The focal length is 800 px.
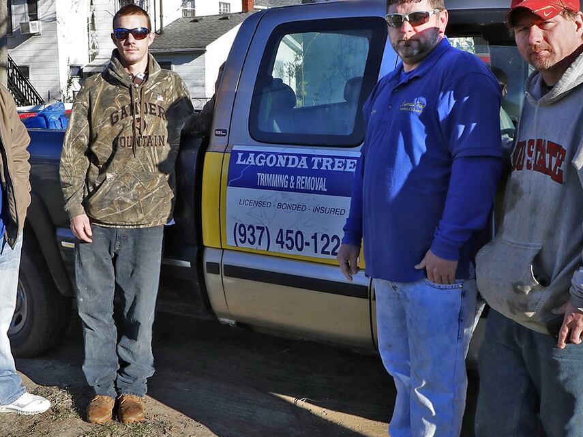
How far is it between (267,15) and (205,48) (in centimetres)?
2684

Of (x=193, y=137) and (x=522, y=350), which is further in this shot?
(x=193, y=137)

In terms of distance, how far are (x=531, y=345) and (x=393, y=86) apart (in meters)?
1.01

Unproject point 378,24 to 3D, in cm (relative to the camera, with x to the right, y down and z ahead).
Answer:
(39, -88, 370)

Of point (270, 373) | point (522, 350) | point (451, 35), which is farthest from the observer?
point (270, 373)

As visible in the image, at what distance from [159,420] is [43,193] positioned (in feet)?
4.90

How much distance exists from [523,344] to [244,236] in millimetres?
1661

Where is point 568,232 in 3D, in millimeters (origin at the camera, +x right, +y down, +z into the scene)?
(807, 43, 2399)

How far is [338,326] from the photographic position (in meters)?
3.82

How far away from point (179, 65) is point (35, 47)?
651 cm

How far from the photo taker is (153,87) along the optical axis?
394 centimetres

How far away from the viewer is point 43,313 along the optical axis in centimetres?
472

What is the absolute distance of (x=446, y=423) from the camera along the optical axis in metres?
2.96

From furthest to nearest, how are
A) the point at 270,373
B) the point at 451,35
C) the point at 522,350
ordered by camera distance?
1. the point at 270,373
2. the point at 451,35
3. the point at 522,350

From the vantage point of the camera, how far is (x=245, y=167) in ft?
12.8

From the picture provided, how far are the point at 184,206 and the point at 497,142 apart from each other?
1935 mm

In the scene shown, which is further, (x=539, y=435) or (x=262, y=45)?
(x=262, y=45)

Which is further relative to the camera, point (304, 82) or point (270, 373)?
point (270, 373)

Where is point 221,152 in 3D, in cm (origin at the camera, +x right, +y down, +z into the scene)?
(-35, -33, 400)

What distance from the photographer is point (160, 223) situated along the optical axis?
13.0 feet

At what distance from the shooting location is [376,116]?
2.94m

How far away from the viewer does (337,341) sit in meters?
3.90

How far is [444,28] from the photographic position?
294cm
